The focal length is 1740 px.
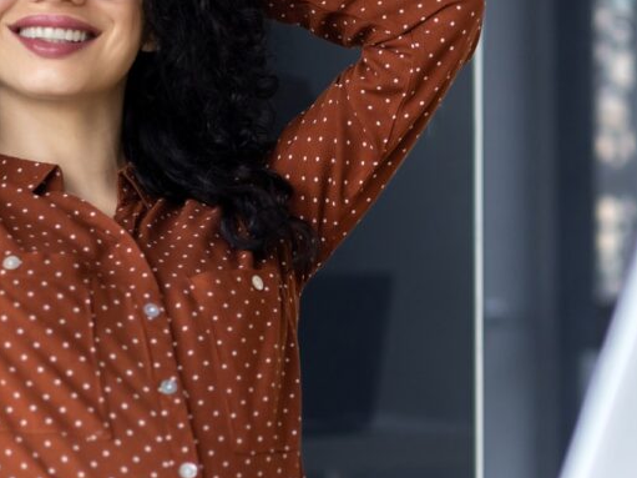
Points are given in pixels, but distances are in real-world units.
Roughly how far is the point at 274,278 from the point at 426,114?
374mm

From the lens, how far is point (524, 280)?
3.93 meters

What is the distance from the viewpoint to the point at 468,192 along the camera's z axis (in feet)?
12.2

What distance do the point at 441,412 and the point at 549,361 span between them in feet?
1.18

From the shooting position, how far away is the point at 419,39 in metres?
2.25

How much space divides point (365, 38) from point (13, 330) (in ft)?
2.36

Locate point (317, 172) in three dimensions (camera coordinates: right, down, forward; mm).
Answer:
(-1, -81, 2136)

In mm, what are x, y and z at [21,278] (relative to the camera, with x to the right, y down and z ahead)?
(-310, 42, 1833)

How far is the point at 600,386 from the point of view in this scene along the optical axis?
2.34 ft

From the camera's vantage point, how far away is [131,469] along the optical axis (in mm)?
1723

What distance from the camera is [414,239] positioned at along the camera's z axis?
378cm

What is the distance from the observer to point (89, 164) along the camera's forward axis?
2.06 m

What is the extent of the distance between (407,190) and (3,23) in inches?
73.6

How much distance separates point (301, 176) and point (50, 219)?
340 millimetres

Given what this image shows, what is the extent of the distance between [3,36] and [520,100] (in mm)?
2071

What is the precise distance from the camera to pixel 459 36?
228 centimetres

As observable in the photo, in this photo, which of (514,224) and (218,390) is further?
(514,224)

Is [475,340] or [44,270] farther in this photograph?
[475,340]

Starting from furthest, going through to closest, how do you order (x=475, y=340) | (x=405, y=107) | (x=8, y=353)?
(x=475, y=340), (x=405, y=107), (x=8, y=353)

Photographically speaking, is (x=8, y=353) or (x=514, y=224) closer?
(x=8, y=353)

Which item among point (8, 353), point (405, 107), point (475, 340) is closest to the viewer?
point (8, 353)

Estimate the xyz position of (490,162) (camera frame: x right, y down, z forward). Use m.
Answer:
(0.39, -0.17, 3.89)

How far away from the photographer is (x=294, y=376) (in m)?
1.99
